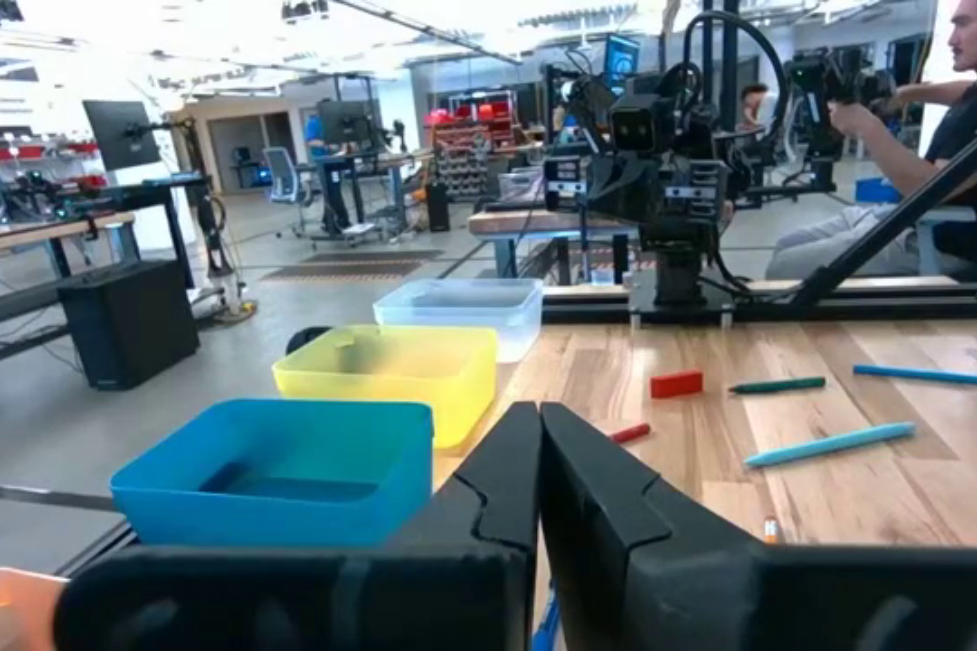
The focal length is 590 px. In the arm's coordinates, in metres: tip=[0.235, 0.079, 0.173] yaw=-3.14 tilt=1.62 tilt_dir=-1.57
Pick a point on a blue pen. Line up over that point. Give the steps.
Blue pen: pixel (844, 442)
Where the gripper would land: below the image
Offset right in the image ≈ 0.233 m
Offset up in the image ≈ 0.296 m
Image right, in the arm's axes = (cos(yaw), sin(yaw)) = (cos(-3.14), sin(-3.14)) = (-1.000, -0.002)
Image up, in the arm's axes = (-sin(yaw), cos(yaw)) = (0.002, -1.000)
Move = offset right × image right + offset up × image up = 0.233 × (-1.000, -0.002) + 0.296 × (0.002, -1.000) = (-0.232, -0.296) m
Goal = tip + move = (0.235, 0.079) + (-0.232, -0.296) = (0.003, -0.217) m
Length of the move = √((-0.232)² + (-0.296)²) = 0.376 m
Lined up before the move (within 0.02 m)? 0.376 ≥ 0.02, so no
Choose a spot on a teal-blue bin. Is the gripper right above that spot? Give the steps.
Teal-blue bin: pixel (284, 472)
Where the gripper would land: below the image
Offset right in the image ≈ -0.199 m
Offset up in the image ≈ 0.314 m
Image right, in the arm's axes = (cos(yaw), sin(yaw)) = (cos(-3.14), sin(-3.14)) = (-1.000, -0.002)
Image up, in the arm's axes = (-sin(yaw), cos(yaw)) = (0.002, -1.000)
Move = offset right × image right + offset up × image up = -0.199 × (-1.000, -0.002) + 0.314 × (0.002, -1.000) = (0.200, -0.314) m
Goal = tip + move = (0.235, 0.079) + (0.200, -0.314) = (0.435, -0.235) m
Length of the move = √(0.200² + (-0.314)²) = 0.372 m
Lined up (within 0.02 m)? 0.372 ≥ 0.02, so no
